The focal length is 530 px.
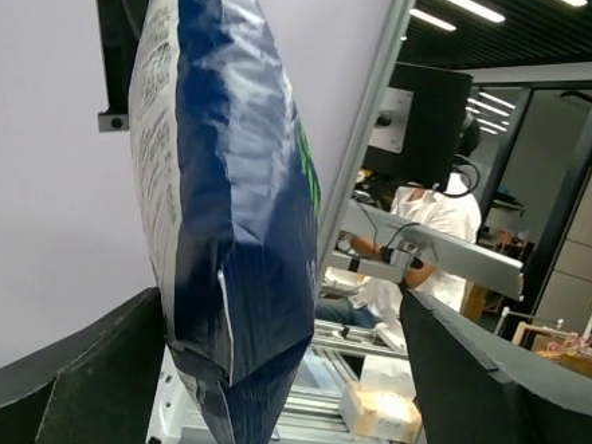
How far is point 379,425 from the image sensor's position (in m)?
0.99

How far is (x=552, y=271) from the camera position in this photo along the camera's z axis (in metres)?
4.41

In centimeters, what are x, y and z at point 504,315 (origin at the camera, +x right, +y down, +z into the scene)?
(159.5, 72.2, 398.0)

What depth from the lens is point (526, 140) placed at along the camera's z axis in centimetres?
474.5

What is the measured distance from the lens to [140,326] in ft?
0.40

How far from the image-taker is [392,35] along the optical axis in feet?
2.72

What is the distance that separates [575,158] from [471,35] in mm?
1485

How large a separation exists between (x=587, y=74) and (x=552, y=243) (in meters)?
1.44

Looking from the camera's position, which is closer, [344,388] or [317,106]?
[317,106]

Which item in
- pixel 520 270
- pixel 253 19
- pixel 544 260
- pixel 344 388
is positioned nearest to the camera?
pixel 253 19

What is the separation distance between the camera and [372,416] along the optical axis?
985mm

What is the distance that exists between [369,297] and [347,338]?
0.42m

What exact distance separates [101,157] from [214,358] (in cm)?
72.2

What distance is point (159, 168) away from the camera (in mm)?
125

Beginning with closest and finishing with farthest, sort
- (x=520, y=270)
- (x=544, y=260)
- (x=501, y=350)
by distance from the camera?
(x=501, y=350)
(x=520, y=270)
(x=544, y=260)

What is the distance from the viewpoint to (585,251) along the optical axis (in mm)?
4278

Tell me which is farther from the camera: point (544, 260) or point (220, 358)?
point (544, 260)

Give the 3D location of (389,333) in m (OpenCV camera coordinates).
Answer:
(0.278, 0.330, 1.537)

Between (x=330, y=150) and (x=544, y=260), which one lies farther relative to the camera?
(x=544, y=260)

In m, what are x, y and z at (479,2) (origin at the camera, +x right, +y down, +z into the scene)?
(1.473, -1.761, 4.213)

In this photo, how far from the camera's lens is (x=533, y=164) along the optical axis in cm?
467.2

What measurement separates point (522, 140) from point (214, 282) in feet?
16.98

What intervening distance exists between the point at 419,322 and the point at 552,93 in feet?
17.02
